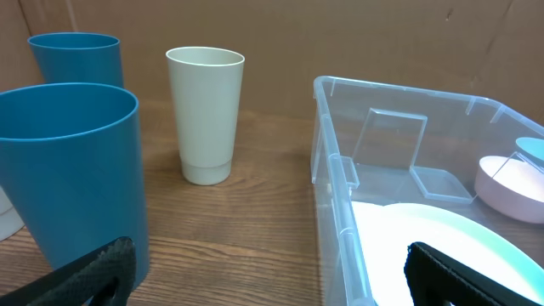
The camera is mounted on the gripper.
- Does the container at (405,138) appear on the left or right relative to the tool tip? Answer in a sentence.
- In this image, the container at (405,138) sits on the gripper's right.
- How far to the side of the end effector does the blue cup at (78,56) lie in centimetres? Answer in a sentence.
- To be in line with the blue cup at (78,56), the fingertips should slide 20.6 centimeters to the left.
- Is the blue cup at (78,56) higher or lower than the gripper's aim point in the wrist camera, and by what distance in centimetres? Answer in a sentence.
- Measured in the wrist cam image, the blue cup at (78,56)'s vertical distance from the end effector's aim line is 3.7 centimeters up.
- How far does the TCP still need to travel forward to reach the level of the container at (405,138) in centimetres? Answer in a sentence.
- The approach depth from the fingertips to the container at (405,138) is about 33.7 centimeters.
